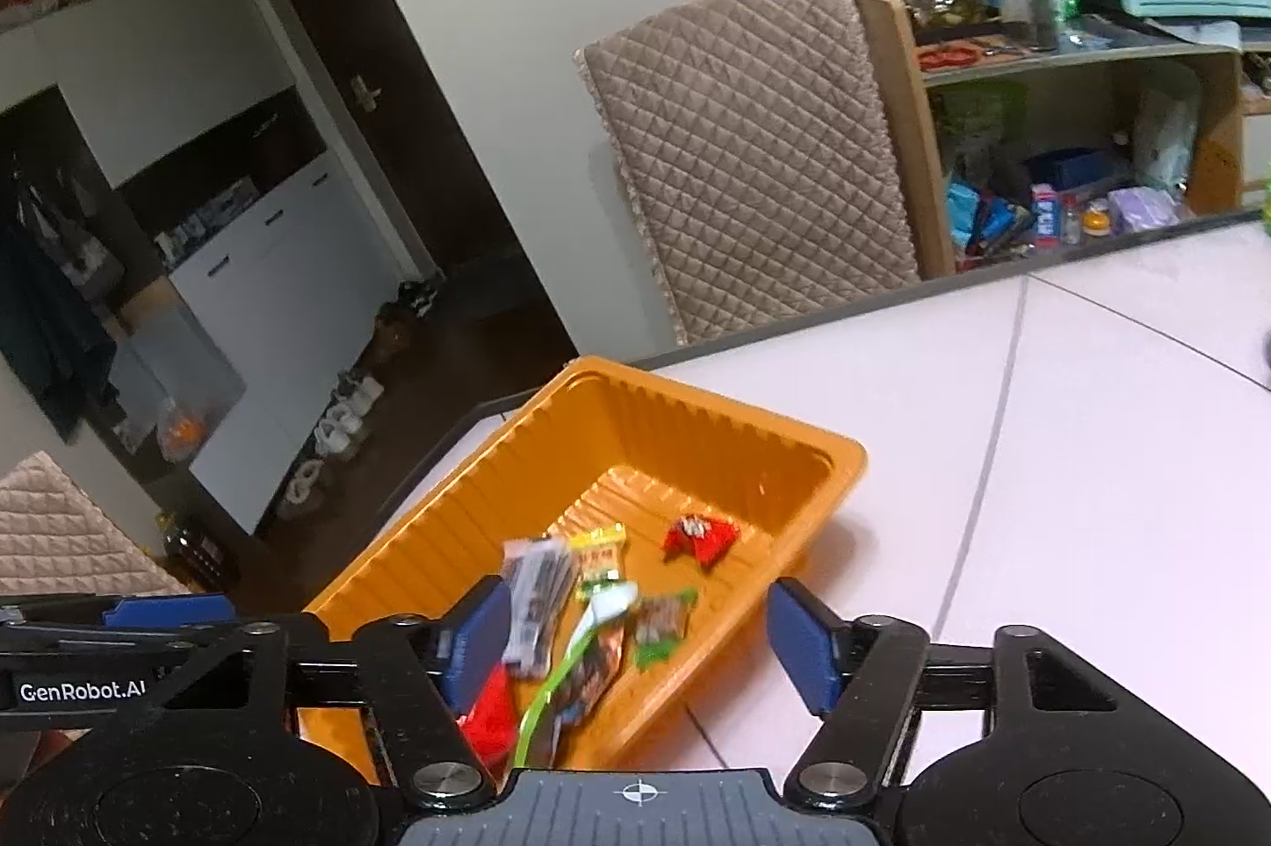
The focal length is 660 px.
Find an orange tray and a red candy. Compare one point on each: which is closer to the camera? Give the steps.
Orange tray: at (638, 448), depth ≈ 41.2 cm
Red candy: at (696, 536), depth ≈ 34.5 cm
Compare the depths: 34.5 < 41.2
Answer: red candy
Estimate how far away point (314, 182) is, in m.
2.429
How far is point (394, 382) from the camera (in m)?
2.501
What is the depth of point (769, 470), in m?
0.325
